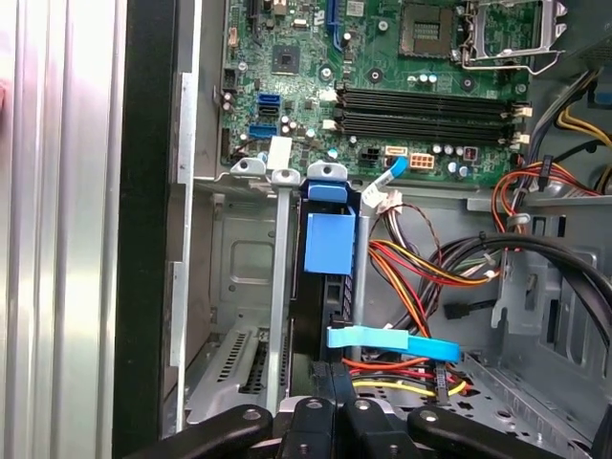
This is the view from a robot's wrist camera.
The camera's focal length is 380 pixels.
the point at (x=72, y=396) distance from viewpoint = 33 cm
nearer of the point at (x=404, y=164) and the point at (x=104, y=379) = the point at (x=404, y=164)
lens-to-point at (x=304, y=68) distance = 31 cm
the point at (x=5, y=234) depth = 32 cm
